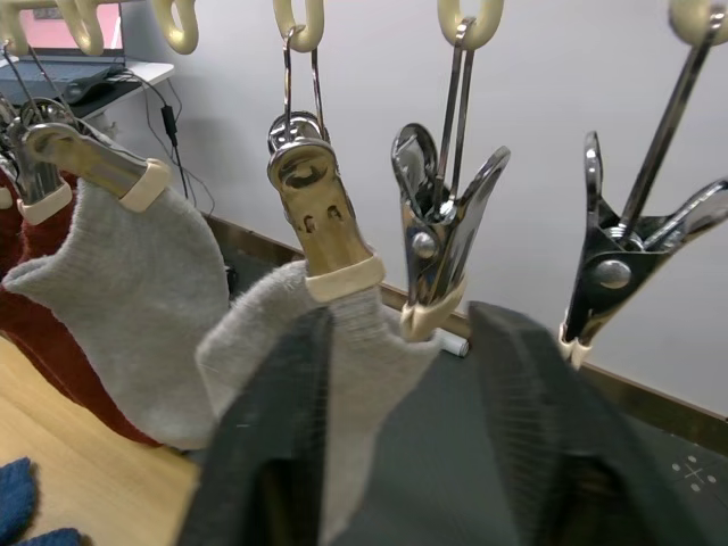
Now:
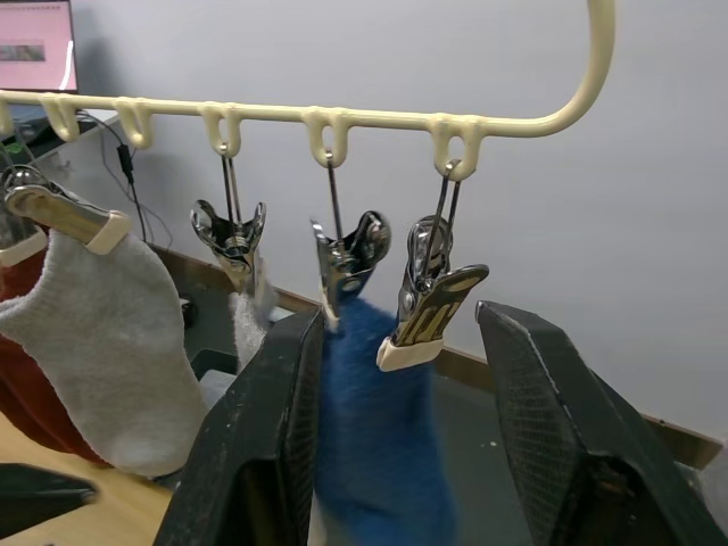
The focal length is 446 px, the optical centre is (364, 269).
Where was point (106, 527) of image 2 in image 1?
[135, 496]
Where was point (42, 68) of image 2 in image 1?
hidden
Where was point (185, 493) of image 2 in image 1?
on the gripper
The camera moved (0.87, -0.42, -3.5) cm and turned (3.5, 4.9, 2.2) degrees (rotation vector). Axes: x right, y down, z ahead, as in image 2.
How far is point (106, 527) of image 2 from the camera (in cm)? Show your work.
Match in image 1: (135, 496)
Lens distortion: small
Without the rotation = (135, 496) rotated by (-3.5, -4.9, -2.2) degrees = (85, 554)
Parallax in y = 554 - 527 = 27 px
Pixels from centre = 554 - 269 = 285 px
Depth = (focal length * move down - pixels from centre * move ahead) / parallax = (446 * (-0.42) - 285 * (-3.5)) / 27 = (-187.32 - (-997.5)) / 27 = 810.18 / 27 = 30.0 cm
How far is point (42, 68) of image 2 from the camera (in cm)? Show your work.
Match in image 1: hidden, so can't triangulate
Estimated depth ~ 99.1 cm
